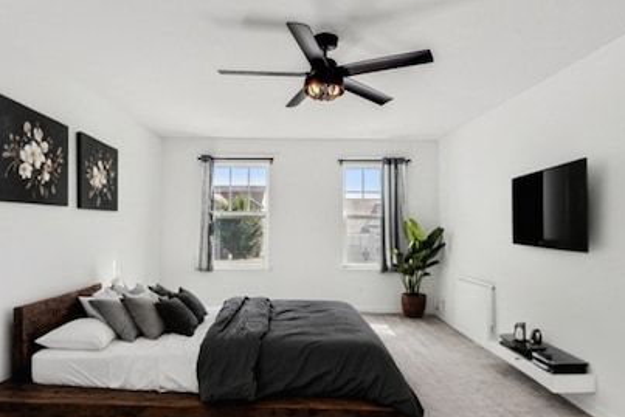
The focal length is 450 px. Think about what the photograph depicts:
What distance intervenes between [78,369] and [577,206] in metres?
3.48

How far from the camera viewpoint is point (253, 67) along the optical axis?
11.7 feet

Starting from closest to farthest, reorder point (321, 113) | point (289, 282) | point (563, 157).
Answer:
point (563, 157)
point (321, 113)
point (289, 282)

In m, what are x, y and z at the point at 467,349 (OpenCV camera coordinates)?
(1.64, 1.51, 4.72)

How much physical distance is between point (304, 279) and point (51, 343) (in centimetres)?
394

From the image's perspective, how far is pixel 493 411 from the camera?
3150 mm

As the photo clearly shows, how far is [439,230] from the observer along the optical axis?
19.9 feet

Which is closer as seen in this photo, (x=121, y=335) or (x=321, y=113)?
(x=121, y=335)

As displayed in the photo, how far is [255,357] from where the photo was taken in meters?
2.54

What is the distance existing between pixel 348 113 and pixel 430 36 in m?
2.04

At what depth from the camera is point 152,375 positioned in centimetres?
262

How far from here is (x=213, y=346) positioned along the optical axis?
8.54ft

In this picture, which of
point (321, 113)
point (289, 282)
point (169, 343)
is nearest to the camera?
point (169, 343)

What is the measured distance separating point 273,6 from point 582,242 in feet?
8.49

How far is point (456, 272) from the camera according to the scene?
5.83 m

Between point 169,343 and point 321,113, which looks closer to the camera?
point 169,343

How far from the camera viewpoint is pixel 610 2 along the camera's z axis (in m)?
2.57

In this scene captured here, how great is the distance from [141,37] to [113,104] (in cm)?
184

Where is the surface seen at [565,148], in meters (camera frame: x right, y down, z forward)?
(1.98, -0.46, 3.58)

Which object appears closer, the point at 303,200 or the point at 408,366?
the point at 408,366

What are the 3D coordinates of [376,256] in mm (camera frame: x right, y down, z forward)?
(927, 720, 6578)

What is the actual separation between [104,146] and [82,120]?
0.42m

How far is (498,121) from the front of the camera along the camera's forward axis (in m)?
4.76
